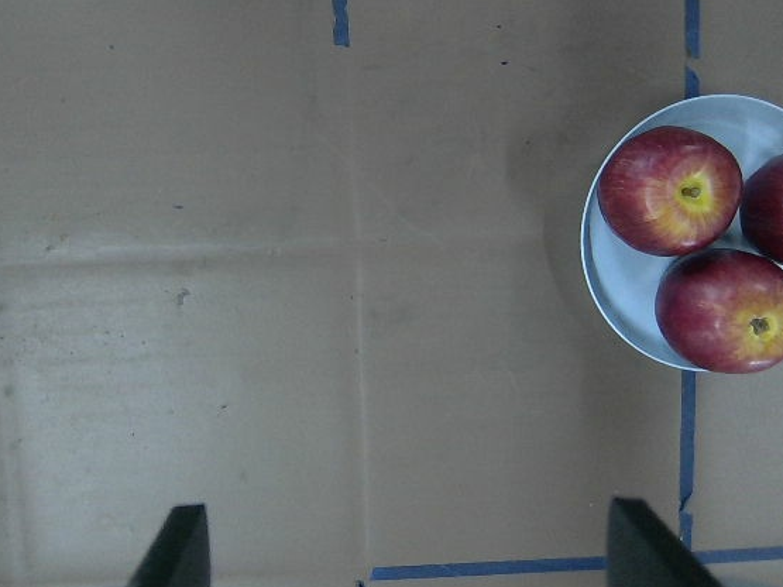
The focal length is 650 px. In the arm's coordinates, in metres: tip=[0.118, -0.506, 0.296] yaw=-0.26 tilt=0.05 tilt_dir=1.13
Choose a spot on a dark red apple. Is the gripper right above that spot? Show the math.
Dark red apple: at (773, 189)
Going straight down, the gripper lands at: (371, 347)
Gap right in the picture ≈ 0.247 m
Gap up in the picture ≈ 0.100 m
Picture right, in the arm's axes = (cos(yaw), sin(yaw)) = (cos(-0.26), sin(-0.26)) = (0.966, -0.257)
Picture up, in the arm's axes = (-sin(yaw), cos(yaw)) = (0.257, 0.966)
Move = gap right · picture right + gap up · picture up = 0.247 · (0.966, -0.257) + 0.100 · (0.257, 0.966) = (0.264, 0.033) m
Goal = tip + move = (0.118, -0.506) + (0.264, 0.033) = (0.382, -0.473) m
Distance to move = √(0.264² + 0.033²) = 0.266 m
Lined up (within 0.02 m)? 0.266 ≥ 0.02, so no
